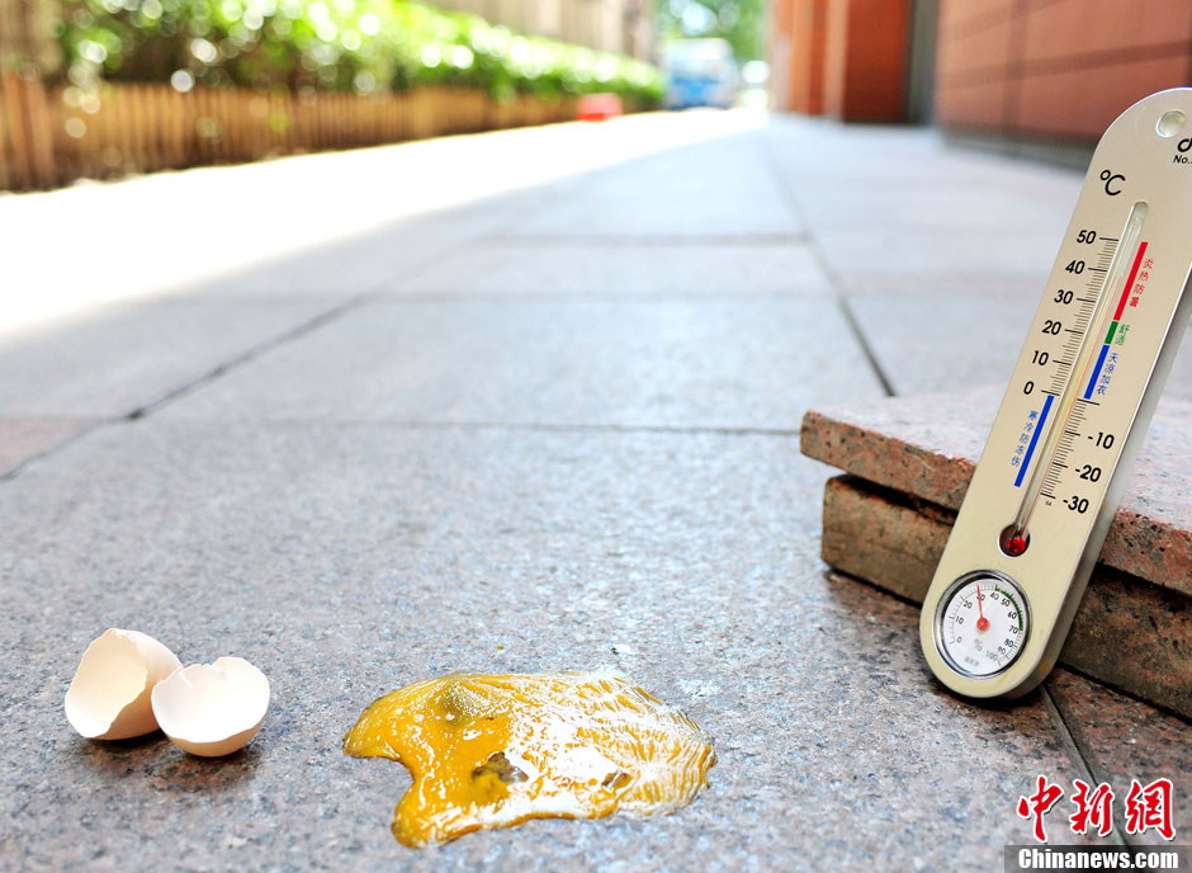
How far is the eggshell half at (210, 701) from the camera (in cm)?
57.7
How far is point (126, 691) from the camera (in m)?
0.58
